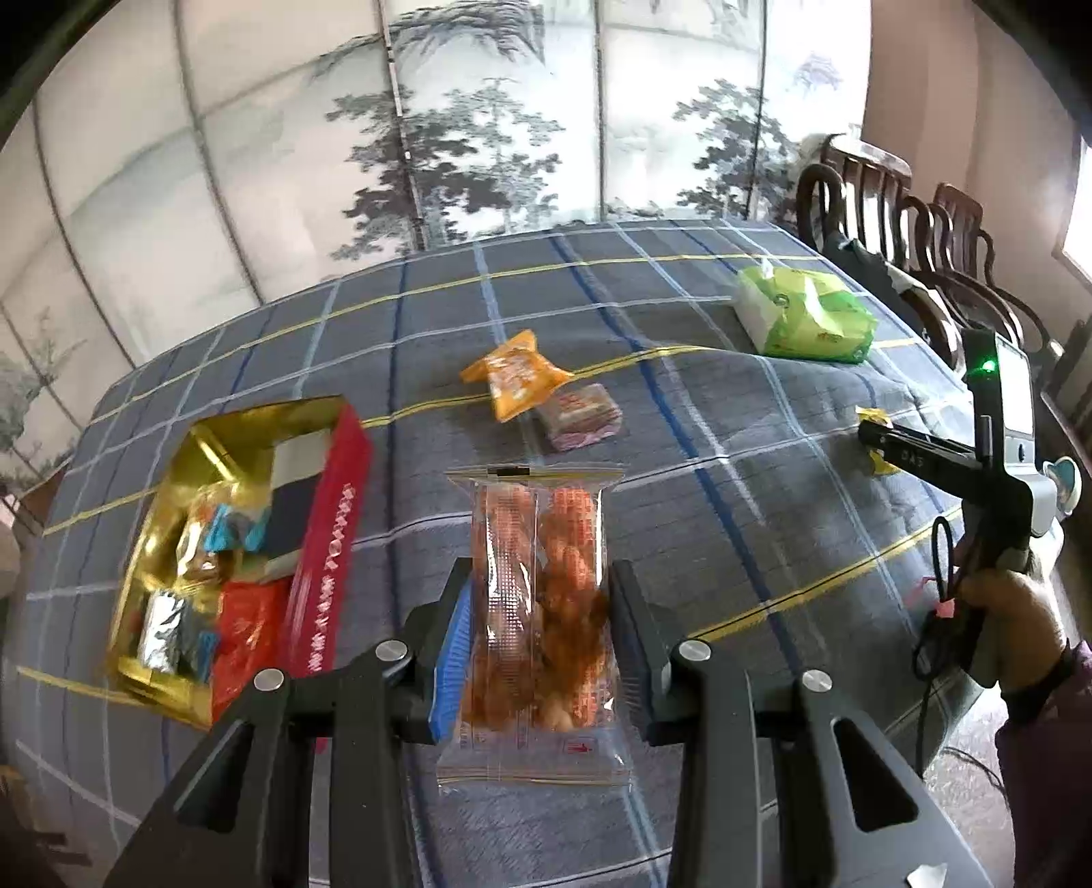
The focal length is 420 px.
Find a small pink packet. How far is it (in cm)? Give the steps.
Position in the image: (581, 417)
Endpoints: (567, 386), (592, 444)
Size in the image = sqrt((592 - 567)**2 + (444 - 386)**2) = 63 px
True size ~ 4.5 cm
Distance from the camera = focal length * true size / size in the image = 420 * 4.5 / 63 = 30.0 cm
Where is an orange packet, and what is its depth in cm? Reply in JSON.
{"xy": [516, 373], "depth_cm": 30.1}
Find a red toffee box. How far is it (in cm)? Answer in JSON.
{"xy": [321, 567], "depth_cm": 20.9}
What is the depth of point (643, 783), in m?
0.16
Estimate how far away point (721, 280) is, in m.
0.44
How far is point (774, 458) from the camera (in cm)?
27.3
